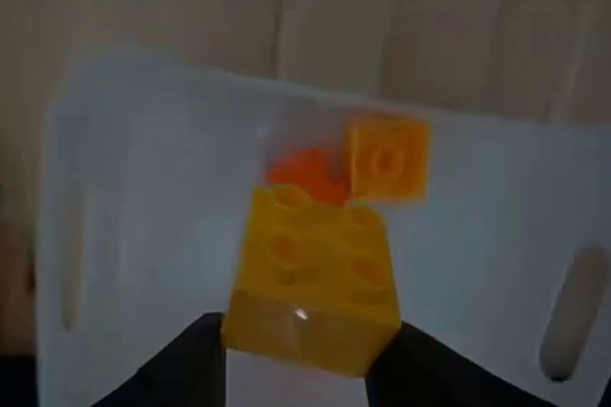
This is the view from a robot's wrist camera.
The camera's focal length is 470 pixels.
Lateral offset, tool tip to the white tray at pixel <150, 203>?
6.0 cm to the left
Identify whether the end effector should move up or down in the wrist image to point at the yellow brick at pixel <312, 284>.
up
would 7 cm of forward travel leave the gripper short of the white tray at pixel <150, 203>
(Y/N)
Y
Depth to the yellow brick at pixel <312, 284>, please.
8.6 cm
